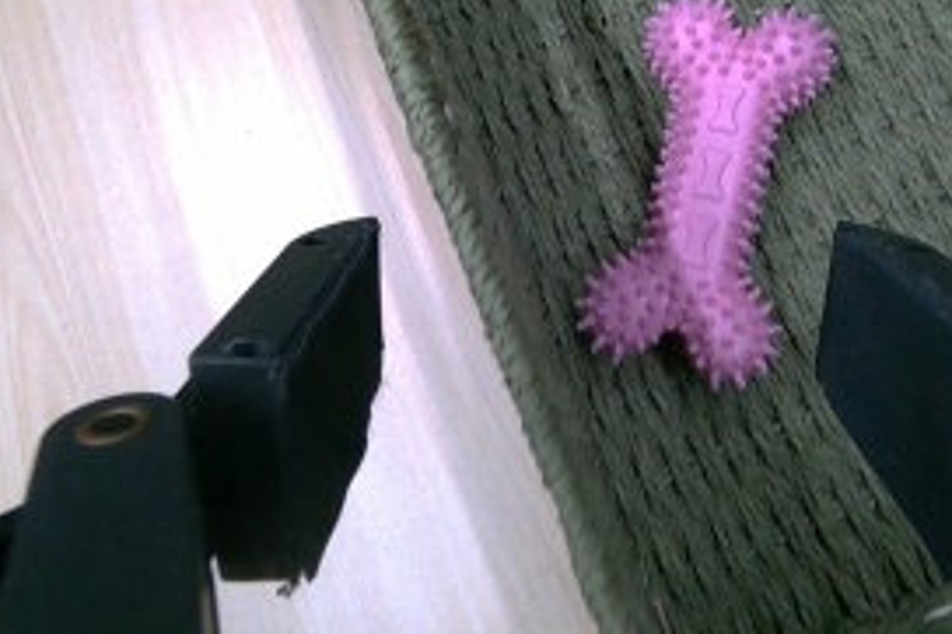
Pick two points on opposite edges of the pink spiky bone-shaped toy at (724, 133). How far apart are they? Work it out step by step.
Real size ≈ 9.5 cm
Edges: (676, 330), (751, 27)
Size in pixels = √((751 - 676)² + (330 - 27)²) = 312 px
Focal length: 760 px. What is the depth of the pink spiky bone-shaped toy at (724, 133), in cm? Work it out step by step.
Distance from the camera = focal length · real size / size in pixels = 760 · 9.5 / 312 = 23.1 cm
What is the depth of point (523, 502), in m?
0.243
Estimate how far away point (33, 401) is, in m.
0.273
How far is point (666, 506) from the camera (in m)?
0.231
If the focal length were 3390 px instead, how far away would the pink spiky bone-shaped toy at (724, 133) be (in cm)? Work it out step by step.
Distance from the camera = focal length · real size / size in pixels = 3390 · 9.5 / 312 = 103.2 cm
